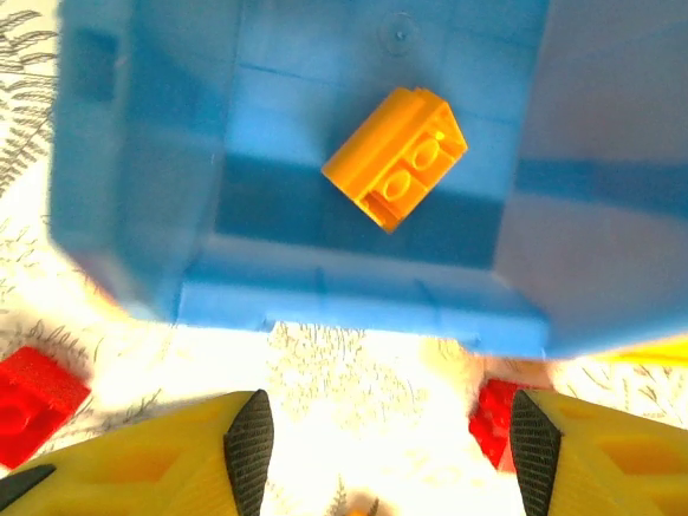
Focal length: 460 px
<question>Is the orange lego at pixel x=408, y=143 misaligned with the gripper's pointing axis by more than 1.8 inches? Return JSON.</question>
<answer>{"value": false}</answer>
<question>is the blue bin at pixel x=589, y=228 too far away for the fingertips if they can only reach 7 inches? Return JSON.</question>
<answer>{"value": false}</answer>
